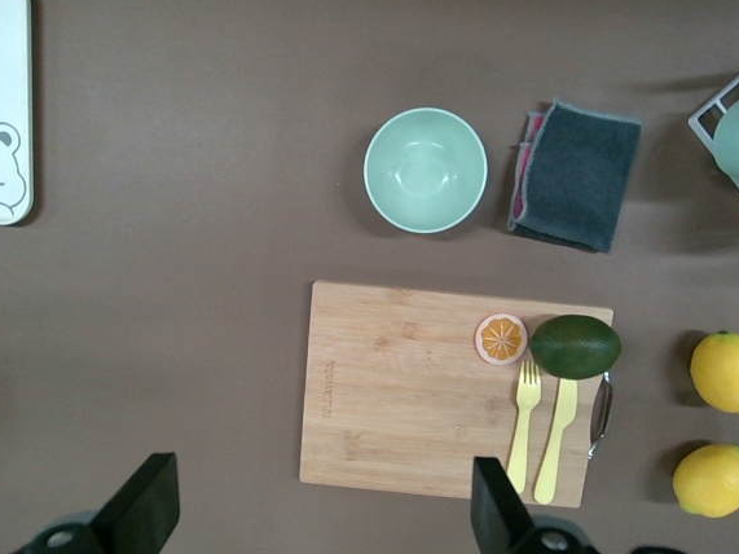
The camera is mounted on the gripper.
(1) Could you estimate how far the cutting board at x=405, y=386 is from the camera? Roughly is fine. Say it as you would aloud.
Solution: Fifty-six centimetres.
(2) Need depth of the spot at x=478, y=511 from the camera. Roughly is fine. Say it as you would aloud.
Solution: Fourteen centimetres.
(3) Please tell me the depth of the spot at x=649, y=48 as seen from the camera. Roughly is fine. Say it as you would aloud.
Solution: Fifty-two centimetres.
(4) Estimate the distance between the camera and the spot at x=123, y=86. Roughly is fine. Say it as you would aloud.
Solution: Fifty-four centimetres.
